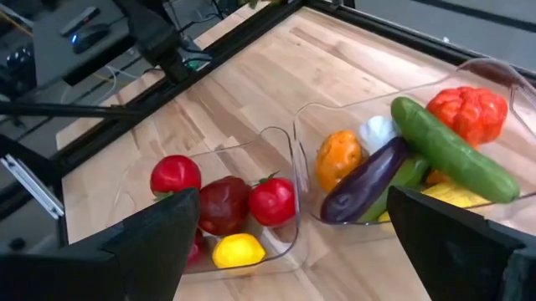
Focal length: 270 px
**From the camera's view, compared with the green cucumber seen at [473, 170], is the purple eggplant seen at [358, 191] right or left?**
Left

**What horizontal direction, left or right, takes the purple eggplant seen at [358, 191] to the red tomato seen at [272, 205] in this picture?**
Left

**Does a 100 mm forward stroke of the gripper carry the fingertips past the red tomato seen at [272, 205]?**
Nope

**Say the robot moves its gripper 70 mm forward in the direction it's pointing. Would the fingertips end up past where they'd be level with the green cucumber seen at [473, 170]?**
Nope

